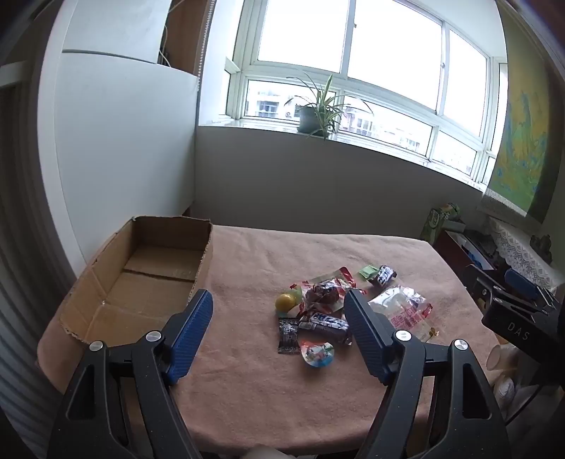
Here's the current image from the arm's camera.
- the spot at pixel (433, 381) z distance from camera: 19.3 centimeters
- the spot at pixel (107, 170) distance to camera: 31.1 centimeters
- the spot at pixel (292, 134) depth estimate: 73.1 centimeters
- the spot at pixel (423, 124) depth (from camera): 131.2 centimeters
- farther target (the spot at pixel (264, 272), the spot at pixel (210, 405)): the spot at pixel (264, 272)
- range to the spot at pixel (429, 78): 109.8 centimeters
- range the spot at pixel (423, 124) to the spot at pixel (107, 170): 197.1 centimeters
